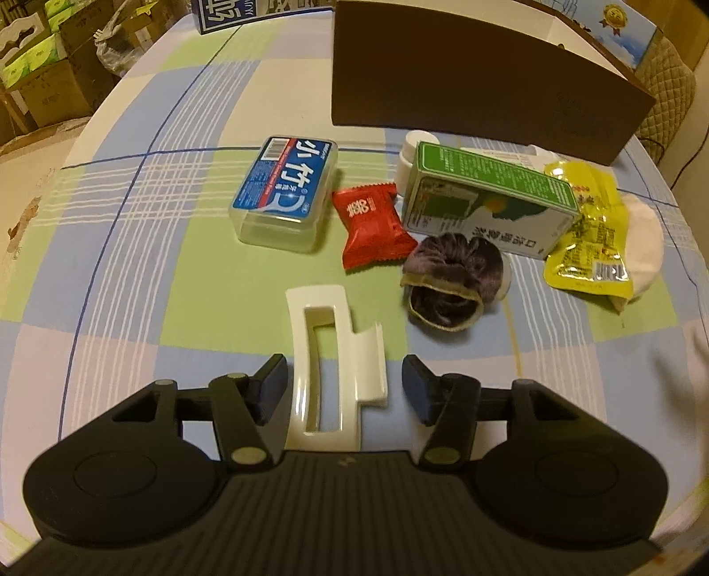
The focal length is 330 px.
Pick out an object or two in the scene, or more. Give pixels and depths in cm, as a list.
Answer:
- counter (133, 266): 19.9 cm

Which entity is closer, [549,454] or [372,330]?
[549,454]

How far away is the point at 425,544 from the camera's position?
0.04 meters

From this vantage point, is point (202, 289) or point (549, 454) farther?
point (202, 289)

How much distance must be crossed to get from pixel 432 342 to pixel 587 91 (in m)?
0.28

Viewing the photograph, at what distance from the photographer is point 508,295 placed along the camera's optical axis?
0.21 m

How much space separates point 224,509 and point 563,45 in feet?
1.92

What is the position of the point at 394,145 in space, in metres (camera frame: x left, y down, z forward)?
(-0.041, -0.117, 0.267)

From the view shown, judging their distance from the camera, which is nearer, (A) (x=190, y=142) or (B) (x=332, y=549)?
(B) (x=332, y=549)

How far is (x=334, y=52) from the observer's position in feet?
0.68

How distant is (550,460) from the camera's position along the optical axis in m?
0.05

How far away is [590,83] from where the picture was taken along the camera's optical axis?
0.657 feet

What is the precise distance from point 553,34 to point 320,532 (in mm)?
604

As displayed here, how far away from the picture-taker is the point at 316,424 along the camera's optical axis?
157 millimetres

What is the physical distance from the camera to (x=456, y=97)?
0.24m

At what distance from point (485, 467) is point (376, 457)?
22 mm

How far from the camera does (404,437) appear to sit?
0.16 metres

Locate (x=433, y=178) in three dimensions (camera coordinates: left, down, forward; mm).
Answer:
(-50, -60, 182)
